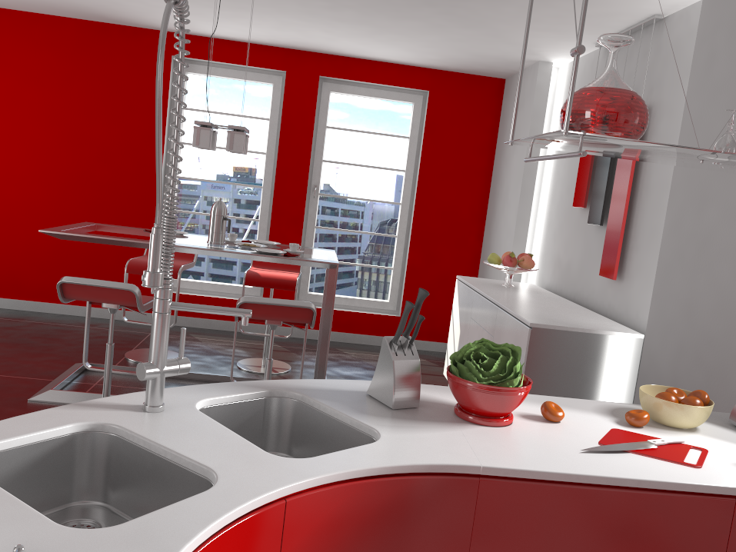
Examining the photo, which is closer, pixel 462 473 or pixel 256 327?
pixel 462 473

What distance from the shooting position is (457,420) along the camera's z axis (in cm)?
179

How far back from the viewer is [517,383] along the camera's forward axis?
5.75ft

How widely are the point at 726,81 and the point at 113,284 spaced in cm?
288

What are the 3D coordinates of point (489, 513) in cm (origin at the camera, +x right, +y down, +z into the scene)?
(27, 52, 151)

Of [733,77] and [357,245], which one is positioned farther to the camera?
[357,245]

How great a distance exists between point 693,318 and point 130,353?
12.9 feet

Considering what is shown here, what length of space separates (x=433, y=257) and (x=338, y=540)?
5.10 meters

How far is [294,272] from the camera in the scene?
17.4 ft

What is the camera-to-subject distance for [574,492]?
1.52m

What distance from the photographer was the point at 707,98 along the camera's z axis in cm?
292

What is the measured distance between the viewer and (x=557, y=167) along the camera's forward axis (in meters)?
5.24

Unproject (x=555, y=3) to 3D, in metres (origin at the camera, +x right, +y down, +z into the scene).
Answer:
(1.05, -1.52, 3.80)

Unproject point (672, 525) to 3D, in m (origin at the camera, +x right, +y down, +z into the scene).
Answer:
(0.69, 0.57, 1.55)

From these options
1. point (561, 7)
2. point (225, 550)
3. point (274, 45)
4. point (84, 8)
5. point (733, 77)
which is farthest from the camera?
point (274, 45)

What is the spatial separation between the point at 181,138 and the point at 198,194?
53 centimetres

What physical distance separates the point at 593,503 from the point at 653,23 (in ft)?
10.9

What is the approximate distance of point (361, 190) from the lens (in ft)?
21.0

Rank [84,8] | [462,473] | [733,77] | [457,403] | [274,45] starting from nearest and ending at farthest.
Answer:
1. [462,473]
2. [457,403]
3. [733,77]
4. [84,8]
5. [274,45]

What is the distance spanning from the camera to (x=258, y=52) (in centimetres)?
603

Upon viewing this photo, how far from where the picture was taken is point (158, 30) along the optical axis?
19.5 feet

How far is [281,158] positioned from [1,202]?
8.17 ft

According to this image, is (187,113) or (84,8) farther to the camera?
(187,113)
